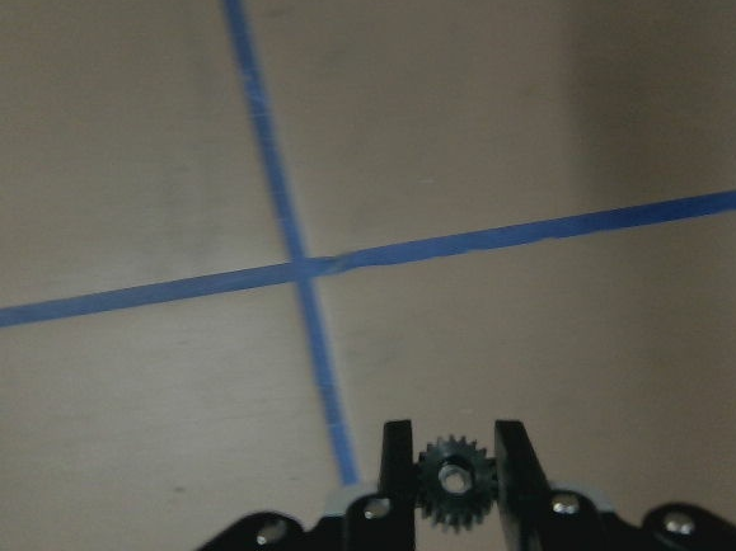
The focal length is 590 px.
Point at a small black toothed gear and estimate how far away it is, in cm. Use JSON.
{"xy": [455, 509], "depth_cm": 12.9}
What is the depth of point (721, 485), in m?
0.313
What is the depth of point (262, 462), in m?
0.317
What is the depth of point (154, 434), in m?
0.315
